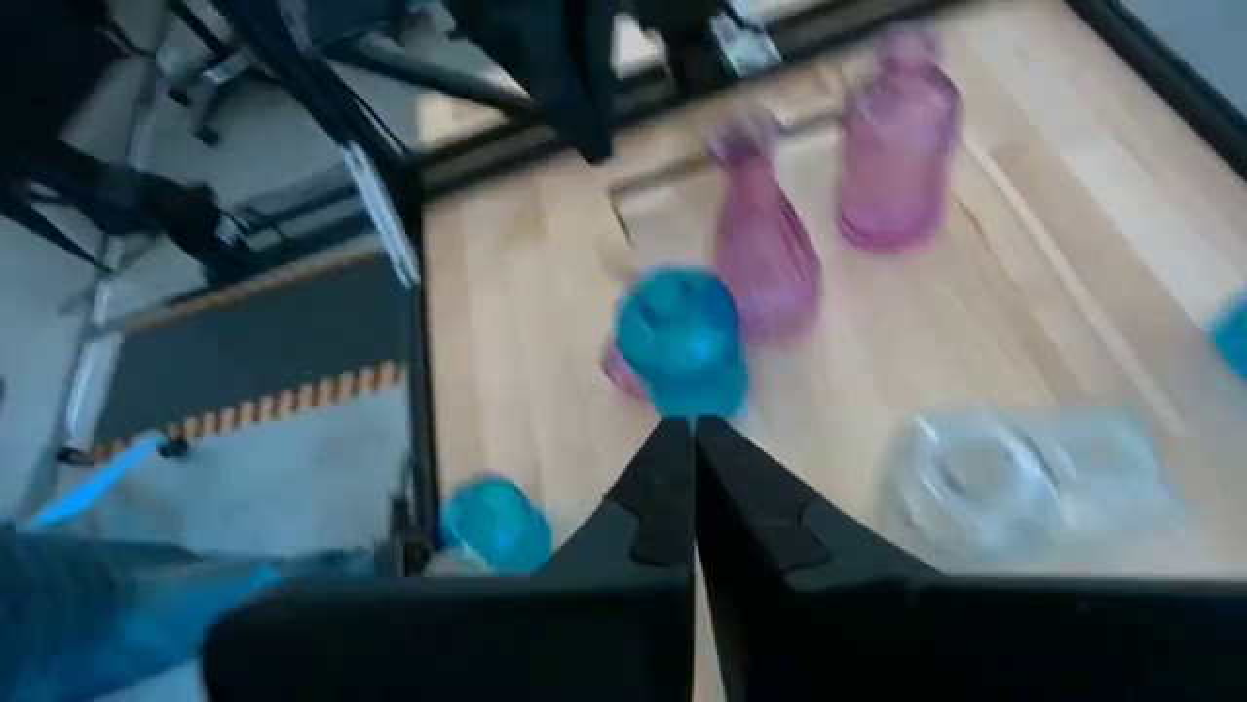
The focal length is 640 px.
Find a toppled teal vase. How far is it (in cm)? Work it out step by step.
Position in the image: (677, 328)
Endpoints: (618, 346), (741, 339)
Size in pixels = √((741 − 618)² + (346 − 339)²) = 123 px
True size ≈ 6.4 cm
Distance from the camera = focal length × true size / size in pixels = 640 × 6.4 / 123 = 33.3 cm
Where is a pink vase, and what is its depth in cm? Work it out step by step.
Position in the image: (768, 266)
Endpoints: (715, 242), (798, 218)
Size in pixels = √((798 − 715)² + (242 − 218)²) = 86 px
True size ≈ 5.0 cm
Distance from the camera = focal length × true size / size in pixels = 640 × 5.0 / 86 = 37.2 cm
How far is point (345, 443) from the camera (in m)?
1.58
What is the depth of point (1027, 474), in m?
0.23
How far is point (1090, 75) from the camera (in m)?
0.58
